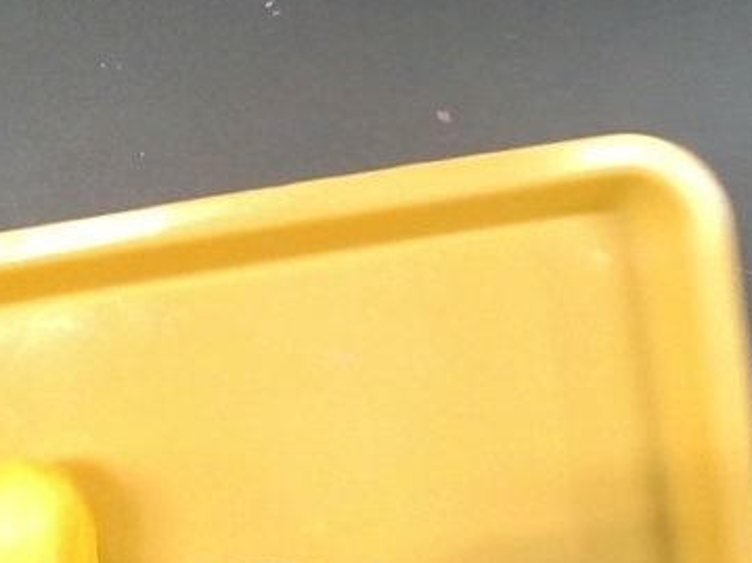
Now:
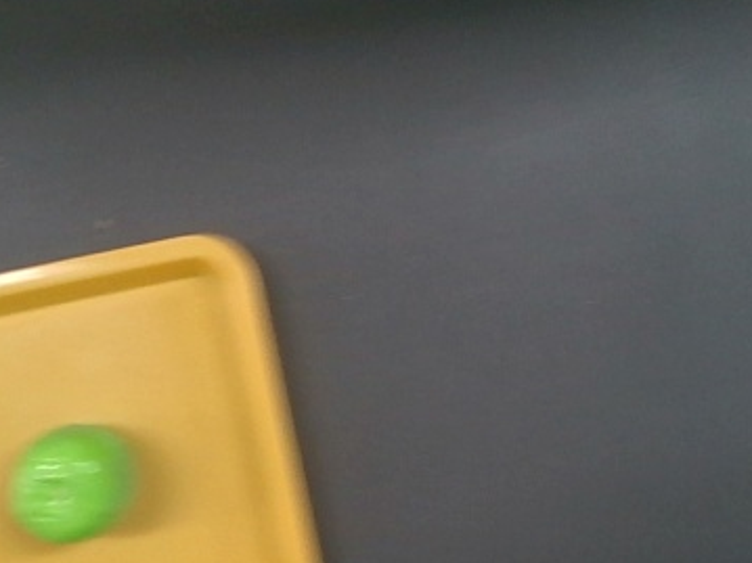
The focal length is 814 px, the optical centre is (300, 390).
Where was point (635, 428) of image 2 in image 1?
out of view
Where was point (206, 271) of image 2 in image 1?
[628, 200]
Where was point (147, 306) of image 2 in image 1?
[512, 259]
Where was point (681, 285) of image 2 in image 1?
out of view
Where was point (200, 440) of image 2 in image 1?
[584, 493]
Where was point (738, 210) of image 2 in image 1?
out of view
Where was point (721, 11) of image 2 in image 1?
out of view
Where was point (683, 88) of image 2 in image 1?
out of view
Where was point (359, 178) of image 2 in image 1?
out of view
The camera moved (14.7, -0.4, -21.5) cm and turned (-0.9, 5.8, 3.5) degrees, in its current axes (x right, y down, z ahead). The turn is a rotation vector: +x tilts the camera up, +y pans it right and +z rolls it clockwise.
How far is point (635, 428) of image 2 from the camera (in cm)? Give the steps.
Match in image 1: out of view, so can't triangulate
Depth by eye: about 56.2 cm
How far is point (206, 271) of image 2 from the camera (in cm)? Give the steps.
Match in image 1: (628, 200)
Lens distortion: small
With the camera's turn undone = (628, 200) rotated by (0.9, -5.8, -3.5) degrees = (525, 176)
Shift in x = 525 - 206 = 319 px
Pixels from centre = 525 - 300 = 225 px
Depth = (focal length * move right - pixels from centre * move ahead) / shift = (814 * 14.7 - 225 * (-21.5)) / 319 = (11965.8 - (-4837.5)) / 319 = 16803.3 / 319 = 52.7 cm
